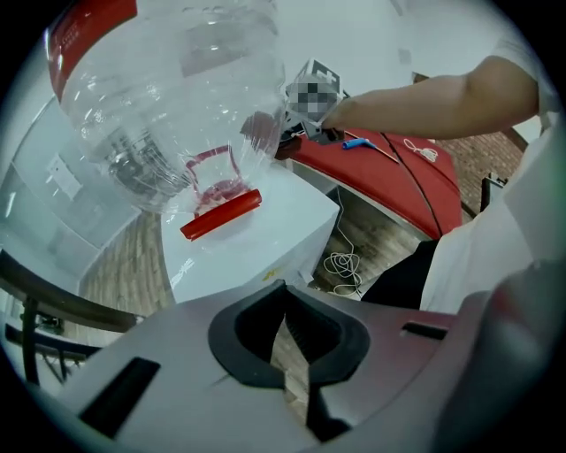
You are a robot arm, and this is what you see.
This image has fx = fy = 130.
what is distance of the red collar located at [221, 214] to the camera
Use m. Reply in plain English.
Relative to the camera, the red collar located at [221, 214] sits at a depth of 0.151 metres.
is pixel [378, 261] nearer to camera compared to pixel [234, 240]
nope
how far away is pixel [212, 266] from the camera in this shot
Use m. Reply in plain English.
Pixel [212, 266] sits 0.164 metres from the camera.
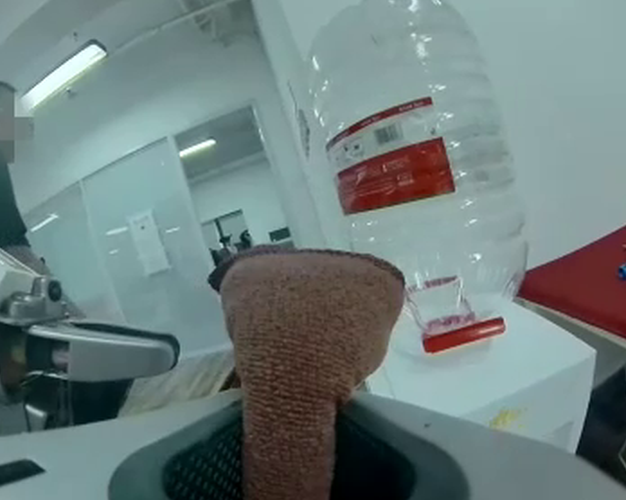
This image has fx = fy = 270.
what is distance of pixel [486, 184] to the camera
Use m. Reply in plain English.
Relative to the camera, pixel [486, 184] sits at a depth of 0.264 metres.
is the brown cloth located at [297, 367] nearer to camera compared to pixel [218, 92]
yep
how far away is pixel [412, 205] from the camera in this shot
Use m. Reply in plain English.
Pixel [412, 205] sits 0.282 metres from the camera.
